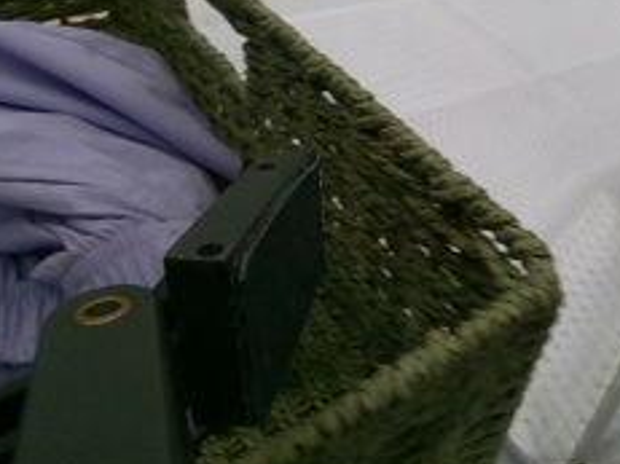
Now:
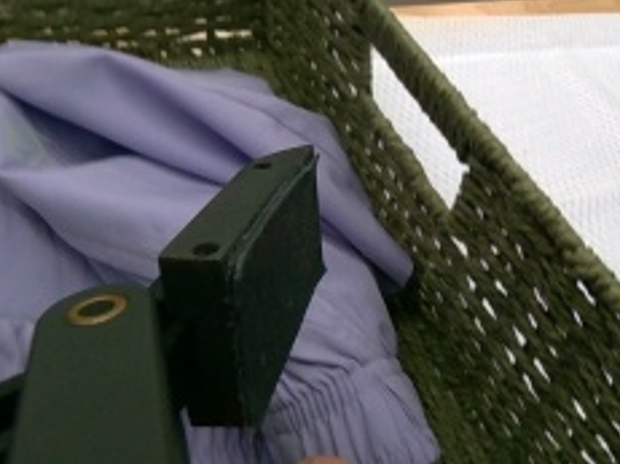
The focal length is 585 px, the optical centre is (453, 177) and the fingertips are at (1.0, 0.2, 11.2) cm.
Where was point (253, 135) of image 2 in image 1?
[63, 61]
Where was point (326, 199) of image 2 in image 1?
[148, 113]
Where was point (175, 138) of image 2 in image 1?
out of view
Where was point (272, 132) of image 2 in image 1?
[84, 57]
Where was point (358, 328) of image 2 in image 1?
[160, 196]
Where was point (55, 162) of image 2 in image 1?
out of view
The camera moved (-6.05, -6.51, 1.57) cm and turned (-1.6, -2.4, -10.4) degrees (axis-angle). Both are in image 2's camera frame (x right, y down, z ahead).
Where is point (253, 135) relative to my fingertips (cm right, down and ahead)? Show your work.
Match in image 1: (63, 61)
Lens distortion: small
Without the rotation = (63, 61) rotated by (1.6, 2.4, 10.4) degrees = (123, -18)
Disparity in y = -18 - 135 = -153 px
Pixels from centre = -18 - 177 = -195 px
Depth = (focal length * move down - pixels from centre * move ahead) / disparity = (585 * (-6.51) - (-195) * 1.57) / (-153) = (-3808.35 - (-306.15)) / (-153) = -3502.2 / (-153) = 22.9 cm
Right of the camera = (x - centre x) * depth / focal length = (253 - 453) * 22.9 / 585 = -7.8 cm
Down from the camera = (y - centre y) * depth / focal length = (135 - 177) * 22.9 / 585 = -1.6 cm
Offset = (right, down, depth) - fingertips = (-7.8, -1.6, 22.9) - (1.0, 0.2, 11.2) = (-8.8, -1.8, 11.7) cm
Between the fingers? no
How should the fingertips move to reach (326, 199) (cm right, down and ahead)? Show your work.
Match in image 1: (148, 113)
Lens distortion: small
Without the rotation = (148, 113) rotated by (1.6, 2.4, 10.4) degrees = (195, 47)
Disparity in y = 47 - 199 = -152 px
Pixels from centre = 47 - 177 = -130 px
Depth = (focal length * move down - pixels from centre * move ahead) / disparity = (585 * (-6.51) - (-130) * 1.57) / (-152) = (-3808.35 - (-204.1)) / (-152) = -3604.25 / (-152) = 23.7 cm
Right of the camera = (x - centre x) * depth / focal length = (326 - 453) * 23.7 / 585 = -5.1 cm
Down from the camera = (y - centre y) * depth / focal length = (199 - 177) * 23.7 / 585 = 0.9 cm
Offset = (right, down, depth) - fingertips = (-5.1, 0.9, 23.7) - (1.0, 0.2, 11.2) = (-6.1, 0.7, 12.5) cm
Between the fingers? no
